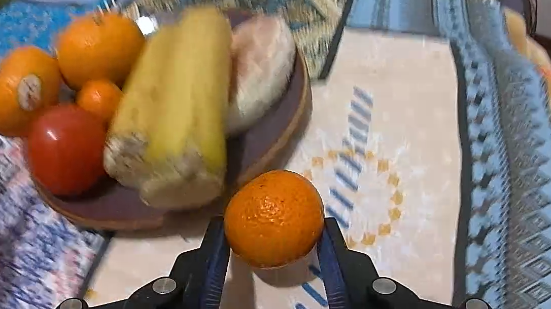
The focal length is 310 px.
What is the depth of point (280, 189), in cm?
10.2
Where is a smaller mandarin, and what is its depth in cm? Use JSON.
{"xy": [275, 217], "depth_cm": 9.6}
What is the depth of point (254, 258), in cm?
9.9
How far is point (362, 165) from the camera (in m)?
0.159
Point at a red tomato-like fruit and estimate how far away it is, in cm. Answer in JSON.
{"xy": [66, 139], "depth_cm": 12.8}
